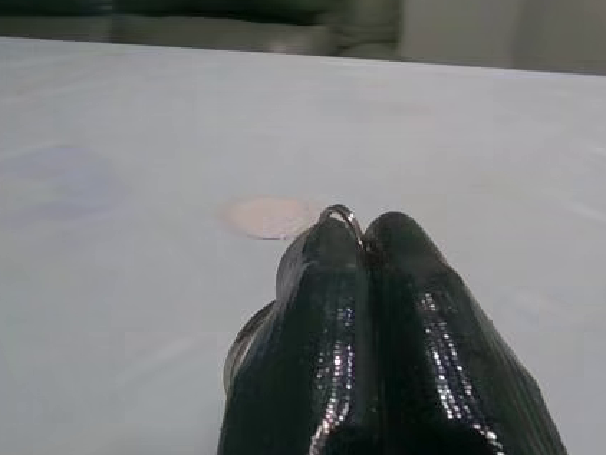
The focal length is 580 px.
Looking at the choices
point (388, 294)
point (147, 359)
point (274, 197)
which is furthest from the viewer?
point (274, 197)

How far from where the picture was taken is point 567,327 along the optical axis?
0.234 meters

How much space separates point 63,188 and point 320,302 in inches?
10.91

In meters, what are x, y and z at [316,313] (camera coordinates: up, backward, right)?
(-0.010, -0.066, 0.002)

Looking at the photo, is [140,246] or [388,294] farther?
[140,246]

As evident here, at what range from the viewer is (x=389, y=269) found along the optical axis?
0.076m

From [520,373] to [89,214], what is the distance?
25.8cm

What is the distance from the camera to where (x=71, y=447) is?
0.549 ft

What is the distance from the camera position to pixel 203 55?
0.811 m

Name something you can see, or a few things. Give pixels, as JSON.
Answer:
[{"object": "thin metal key ring", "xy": [341, 213]}]

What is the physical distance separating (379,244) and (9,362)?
0.162m

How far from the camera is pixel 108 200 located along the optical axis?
0.992ft

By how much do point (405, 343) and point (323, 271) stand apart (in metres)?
0.014

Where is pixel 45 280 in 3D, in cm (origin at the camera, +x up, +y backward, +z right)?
(-2.1, -23.7, -10.4)

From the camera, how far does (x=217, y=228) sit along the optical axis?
282 mm

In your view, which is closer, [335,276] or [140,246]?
[335,276]

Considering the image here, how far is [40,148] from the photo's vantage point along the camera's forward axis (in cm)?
36.0

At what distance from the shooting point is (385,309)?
7.1 cm
